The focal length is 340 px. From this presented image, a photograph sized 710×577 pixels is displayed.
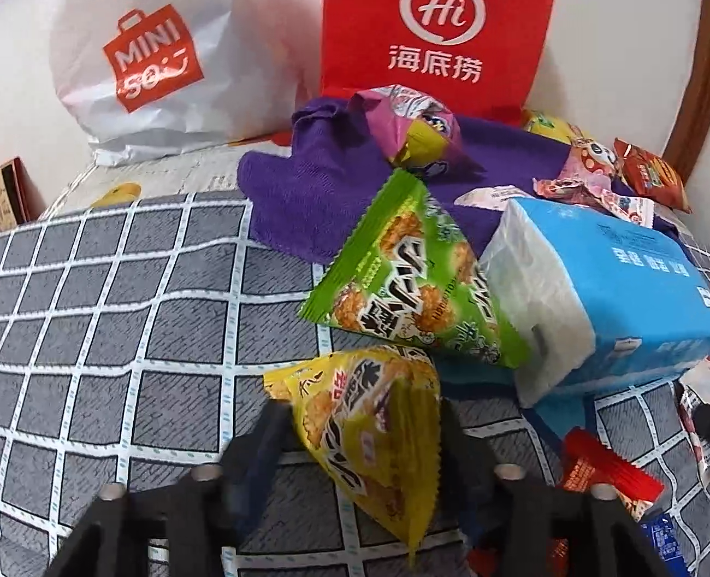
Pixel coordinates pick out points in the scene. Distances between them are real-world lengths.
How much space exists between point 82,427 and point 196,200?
0.511 ft

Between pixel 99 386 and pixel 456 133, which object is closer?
pixel 99 386

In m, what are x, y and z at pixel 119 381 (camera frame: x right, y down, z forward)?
(-0.106, 0.039, 0.120)

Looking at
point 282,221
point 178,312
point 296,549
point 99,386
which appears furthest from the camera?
point 282,221

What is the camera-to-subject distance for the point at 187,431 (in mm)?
110

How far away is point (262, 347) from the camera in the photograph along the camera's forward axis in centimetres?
14.2

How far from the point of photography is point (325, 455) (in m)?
0.09

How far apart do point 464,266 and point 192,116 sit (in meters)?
0.29

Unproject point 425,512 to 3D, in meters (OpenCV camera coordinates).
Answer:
(0.021, 0.066, 0.082)

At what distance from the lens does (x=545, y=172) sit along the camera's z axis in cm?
30.4

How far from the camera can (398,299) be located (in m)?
0.12

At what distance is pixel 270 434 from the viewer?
8.8 cm

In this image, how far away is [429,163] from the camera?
226mm

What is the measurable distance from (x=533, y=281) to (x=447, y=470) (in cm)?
8.9

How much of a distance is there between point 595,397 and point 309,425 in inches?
5.59

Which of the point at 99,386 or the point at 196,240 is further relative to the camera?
the point at 196,240

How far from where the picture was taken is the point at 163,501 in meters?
0.06

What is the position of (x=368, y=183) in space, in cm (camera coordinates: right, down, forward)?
(0.9, -7.5, 23.2)

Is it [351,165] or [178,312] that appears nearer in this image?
[178,312]

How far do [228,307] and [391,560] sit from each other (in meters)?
0.13

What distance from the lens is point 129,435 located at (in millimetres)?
103

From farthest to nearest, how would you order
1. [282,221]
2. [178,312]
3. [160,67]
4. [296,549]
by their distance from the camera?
[160,67]
[282,221]
[178,312]
[296,549]

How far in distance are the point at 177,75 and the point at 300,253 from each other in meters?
0.22
